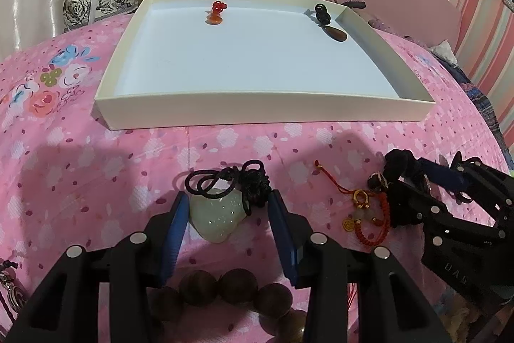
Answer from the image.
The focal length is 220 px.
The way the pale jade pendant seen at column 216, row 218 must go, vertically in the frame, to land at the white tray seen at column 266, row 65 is up.
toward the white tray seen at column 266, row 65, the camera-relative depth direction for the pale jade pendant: farther
